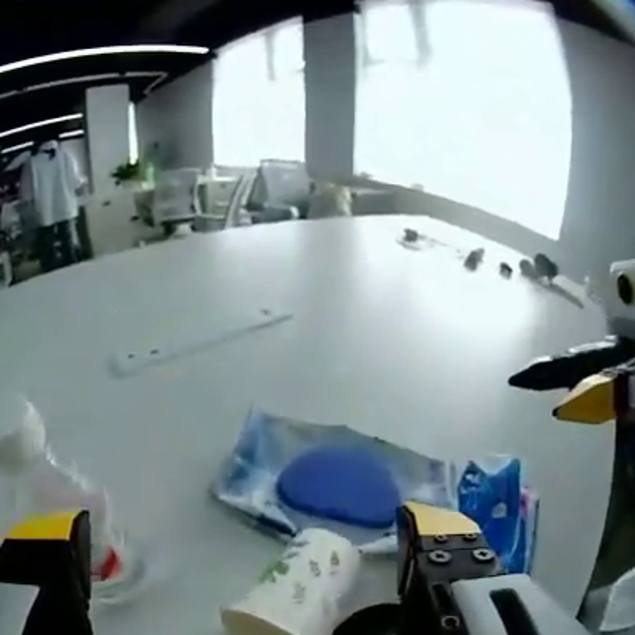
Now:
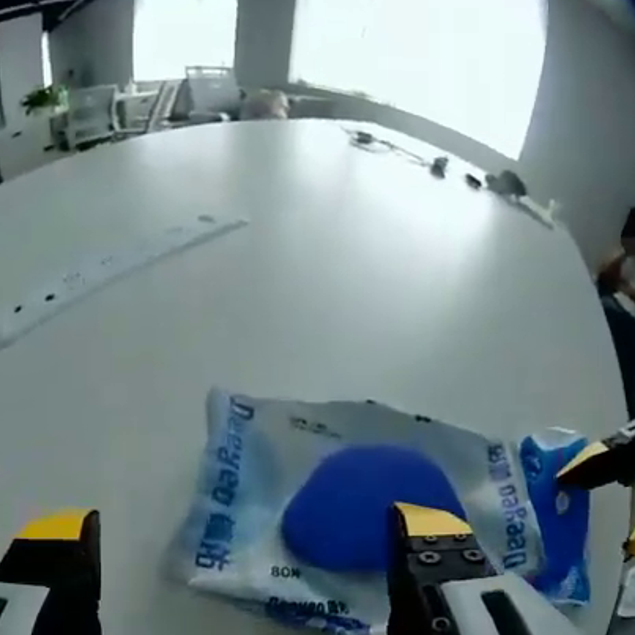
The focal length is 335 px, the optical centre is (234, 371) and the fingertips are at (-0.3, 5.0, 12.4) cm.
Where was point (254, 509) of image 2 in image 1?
[262, 471]
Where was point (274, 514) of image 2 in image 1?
[273, 475]
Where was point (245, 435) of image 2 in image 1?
[263, 431]
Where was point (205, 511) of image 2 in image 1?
[235, 462]
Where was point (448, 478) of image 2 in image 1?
[394, 477]
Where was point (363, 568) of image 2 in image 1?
[321, 515]
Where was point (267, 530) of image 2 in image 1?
[268, 482]
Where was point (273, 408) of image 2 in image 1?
[283, 422]
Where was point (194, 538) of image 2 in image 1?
[227, 475]
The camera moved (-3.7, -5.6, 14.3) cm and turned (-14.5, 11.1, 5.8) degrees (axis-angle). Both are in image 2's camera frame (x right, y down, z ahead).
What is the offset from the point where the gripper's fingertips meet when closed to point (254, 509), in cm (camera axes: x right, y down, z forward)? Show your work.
Match in image 1: (262, 471)
Lens distortion: small
With the camera's turn undone = (262, 471) rotated by (14.5, -11.1, -5.8) degrees = (202, 383)
Parallax in y = 383 − 509 = -126 px
Pixels from centre = 383 − 371 = 12 px
Depth = (focal length × move down − pixels from centre × move ahead) ÷ parallax = (335 × (-5.6) − 12 × 14.3) ÷ (-126) = (-1876 − 171.6) ÷ (-126) = -2047.6 ÷ (-126) = 16.3 cm
Right of the camera ≈ 1.1 cm
Down from the camera ≈ 7.2 cm
Offset = (right, down, depth) − fingertips = (1.1, 7.2, 16.3) − (-0.3, 5.0, 12.4) = (1.4, 2.2, 3.9) cm
Would the fingertips close on that exact spot? no
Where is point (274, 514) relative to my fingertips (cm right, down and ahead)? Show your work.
Match in image 1: (273, 475)
Lens distortion: small
With the camera's turn undone = (273, 475) rotated by (14.5, -11.1, -5.8) degrees = (213, 386)
Parallax in y = 386 − 514 = -128 px
Pixels from centre = 386 − 371 = 15 px
Depth = (focal length × move down − pixels from centre × move ahead) ÷ parallax = (335 × (-5.6) − 15 × 14.3) ÷ (-128) = (-1876 − 214.5) ÷ (-128) = -2090.5 ÷ (-128) = 16.3 cm
Right of the camera ≈ 2.1 cm
Down from the camera ≈ 7.5 cm
Offset = (right, down, depth) − fingertips = (2.1, 7.5, 16.3) − (-0.3, 5.0, 12.4) = (2.4, 2.5, 3.9) cm
Would the fingertips close on that exact spot? no
